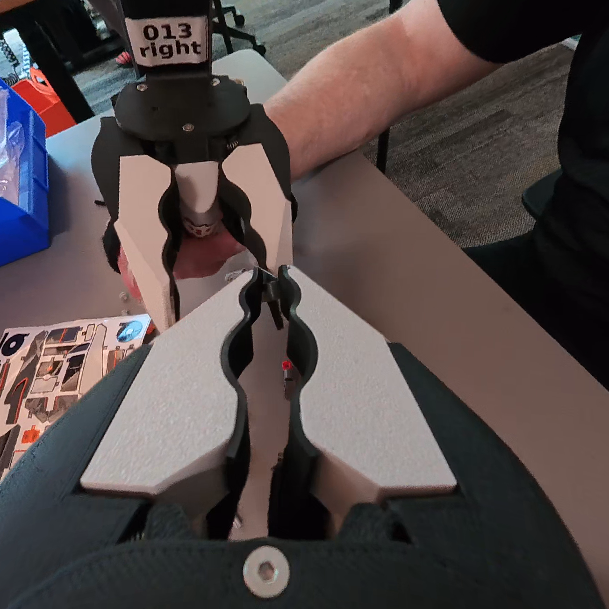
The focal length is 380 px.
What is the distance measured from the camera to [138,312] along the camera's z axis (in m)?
0.333

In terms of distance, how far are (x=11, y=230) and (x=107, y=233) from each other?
0.244 meters

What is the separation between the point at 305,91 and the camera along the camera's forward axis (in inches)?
13.73

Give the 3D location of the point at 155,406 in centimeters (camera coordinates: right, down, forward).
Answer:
(-3.1, 2.1, 7.5)

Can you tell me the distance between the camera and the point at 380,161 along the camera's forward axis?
1.138 m

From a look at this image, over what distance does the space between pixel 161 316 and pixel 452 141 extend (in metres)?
1.609

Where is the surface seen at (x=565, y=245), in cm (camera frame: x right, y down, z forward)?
(24.8, -5.6, 39.0)

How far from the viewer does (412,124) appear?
62.29 inches

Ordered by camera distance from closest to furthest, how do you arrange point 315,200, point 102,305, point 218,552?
point 218,552, point 102,305, point 315,200

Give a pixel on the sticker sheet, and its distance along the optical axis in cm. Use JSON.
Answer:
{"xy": [40, 386], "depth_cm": 29.8}

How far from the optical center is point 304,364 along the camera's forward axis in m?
0.099

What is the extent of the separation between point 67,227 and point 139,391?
0.411m

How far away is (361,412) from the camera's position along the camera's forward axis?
0.077 metres

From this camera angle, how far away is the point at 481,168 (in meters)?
1.415

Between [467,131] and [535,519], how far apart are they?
5.618 ft

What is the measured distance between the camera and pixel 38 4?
1.133 m

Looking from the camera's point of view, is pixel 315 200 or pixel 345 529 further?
pixel 315 200
